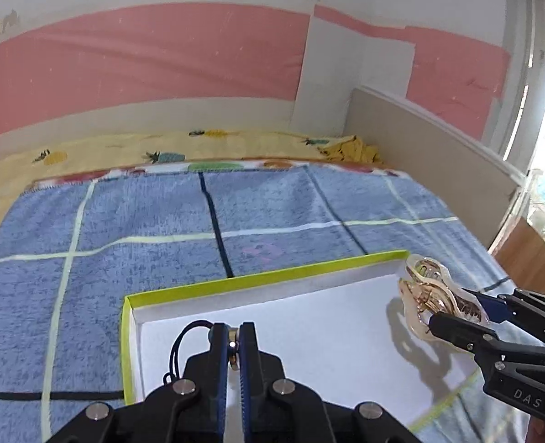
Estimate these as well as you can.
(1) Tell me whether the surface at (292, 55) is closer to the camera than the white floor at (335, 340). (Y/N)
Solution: N
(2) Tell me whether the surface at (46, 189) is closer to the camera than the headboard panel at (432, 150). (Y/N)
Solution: Y
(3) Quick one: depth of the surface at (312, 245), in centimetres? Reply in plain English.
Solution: The z-distance from the camera to the surface at (312, 245) is 31.2 cm.
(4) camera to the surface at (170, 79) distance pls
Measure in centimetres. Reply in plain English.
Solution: Looking through the camera, the surface at (170, 79) is about 105.3 cm away.
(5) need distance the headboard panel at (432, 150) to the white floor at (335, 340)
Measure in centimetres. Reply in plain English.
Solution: From the headboard panel at (432, 150) to the white floor at (335, 340) it is 98.3 cm.
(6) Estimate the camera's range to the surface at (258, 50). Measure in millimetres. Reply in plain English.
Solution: Along the camera's viewing axis, the surface at (258, 50) is 1103 mm out.
